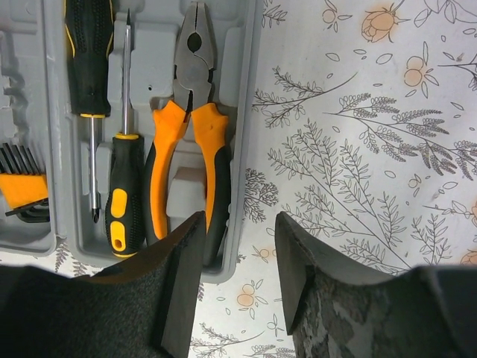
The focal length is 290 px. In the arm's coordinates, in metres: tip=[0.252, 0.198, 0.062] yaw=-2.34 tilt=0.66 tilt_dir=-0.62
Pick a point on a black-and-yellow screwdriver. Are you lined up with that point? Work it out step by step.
Black-and-yellow screwdriver: pixel (88, 18)
Spot straight below the gripper: (250, 190)
Offset right in the picture: about -0.092 m
Offset up in the picture: about 0.107 m
Picture right, in the arm's axes = (cos(yaw), sin(yaw)) = (cos(-2.34), sin(-2.34)) = (-0.696, -0.718)
Picture up, in the arm's axes = (-sin(yaw), cos(yaw)) = (0.718, -0.696)
Move = offset right * picture right + offset up * picture up = -0.092 * (-0.696, -0.718) + 0.107 * (0.718, -0.696) = (0.141, -0.008) m
Goal = tip + move = (0.252, 0.198) + (0.141, -0.008) = (0.393, 0.190) m
Length of the move = sqrt(0.141^2 + (-0.008)^2) = 0.141 m
Lined up (within 0.02 m)? 0.141 >= 0.02, so no
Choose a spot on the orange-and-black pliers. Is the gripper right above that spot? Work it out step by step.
Orange-and-black pliers: pixel (194, 57)
Spot straight below the gripper: (250, 190)
Offset right in the picture: about -0.031 m
Offset up in the picture: about 0.085 m
Picture right, in the arm's axes = (cos(yaw), sin(yaw)) = (cos(-2.34), sin(-2.34)) = (-0.696, -0.718)
Picture up, in the arm's axes = (-sin(yaw), cos(yaw)) = (0.718, -0.696)
Move = offset right * picture right + offset up * picture up = -0.031 * (-0.696, -0.718) + 0.085 * (0.718, -0.696) = (0.083, -0.037) m
Goal = tip + move = (0.252, 0.198) + (0.083, -0.037) = (0.335, 0.161) m
Length of the move = sqrt(0.083^2 + (-0.037)^2) = 0.091 m
Lined up (within 0.02 m)? 0.091 >= 0.02, so no
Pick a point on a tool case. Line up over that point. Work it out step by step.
Tool case: pixel (37, 119)
Spot straight below the gripper: (250, 190)
Offset right in the picture: about -0.150 m
Offset up in the picture: about 0.050 m
Picture right, in the arm's axes = (cos(yaw), sin(yaw)) = (cos(-2.34), sin(-2.34)) = (-0.696, -0.718)
Picture up, in the arm's axes = (-sin(yaw), cos(yaw)) = (0.718, -0.696)
Move = offset right * picture right + offset up * picture up = -0.150 * (-0.696, -0.718) + 0.050 * (0.718, -0.696) = (0.140, 0.073) m
Goal = tip + move = (0.252, 0.198) + (0.140, 0.073) = (0.392, 0.271) m
Length of the move = sqrt(0.140^2 + 0.073^2) = 0.158 m
Lined up already (within 0.02 m)? 0.158 >= 0.02, so no
